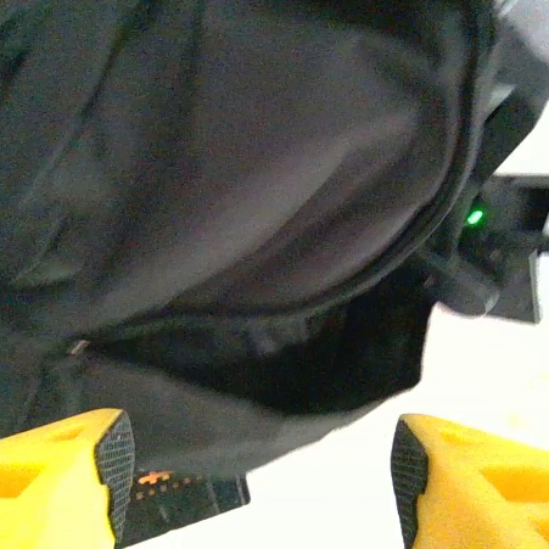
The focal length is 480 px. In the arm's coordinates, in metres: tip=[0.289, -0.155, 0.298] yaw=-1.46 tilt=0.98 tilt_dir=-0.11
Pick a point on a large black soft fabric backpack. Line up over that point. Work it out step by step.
Large black soft fabric backpack: pixel (180, 147)
Spot straight below the gripper: (135, 489)
Error right in the picture ≈ -0.018 m (as if seen from straight overhead; perspective puts the point's pixel right of the landing spot)
Error up in the picture ≈ 0.104 m
Picture right, in the arm's axes = (cos(yaw), sin(yaw)) = (cos(-1.46), sin(-1.46)) = (0.111, -0.994)
Picture up, in the arm's axes = (-sin(yaw), cos(yaw)) = (0.994, 0.111)
Move = error right × picture right + error up × picture up = -0.018 × (0.111, -0.994) + 0.104 × (0.994, 0.111) = (0.101, 0.029) m
Goal = tip + move = (0.289, -0.155) + (0.101, 0.029) = (0.390, -0.126) m
Distance to move = √(0.101² + 0.029²) = 0.105 m
Lined up before moving (within 0.02 m)? 0.105 ≥ 0.02, so no
